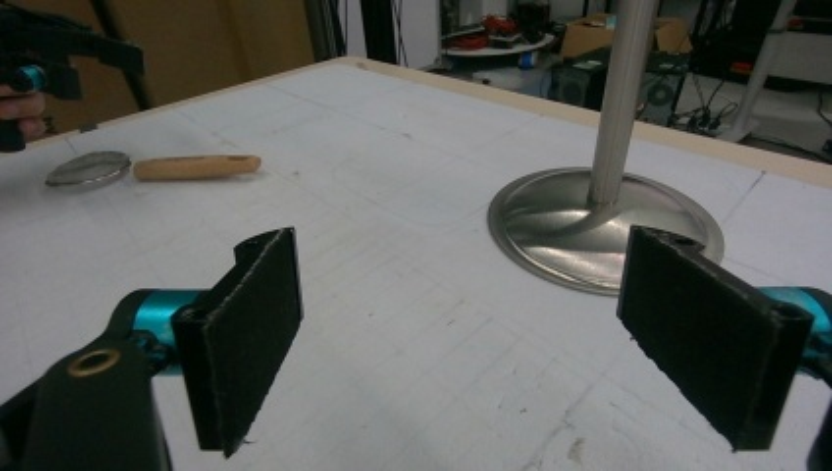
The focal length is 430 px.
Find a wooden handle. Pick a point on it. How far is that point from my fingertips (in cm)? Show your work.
Where the fingertips would meet: at (449, 259), depth ≈ 11.2 cm
Wooden handle: at (201, 167), depth ≈ 37.3 cm
Ahead = object depth - fingertip depth = 37.3 - 11.2 = 26.1 cm
Right of the fingertips ≈ -19.7 cm
Down from the fingertips ≈ -6.5 cm
Total distance = √(ahead² + right² + down²) = √(26.1² + (-19.7)² + (-6.5)²) = 33.3 cm
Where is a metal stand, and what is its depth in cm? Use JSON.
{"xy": [564, 212], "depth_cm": 29.0}
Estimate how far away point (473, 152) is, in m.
0.395
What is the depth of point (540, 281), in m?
0.250
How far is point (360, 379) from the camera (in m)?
0.204
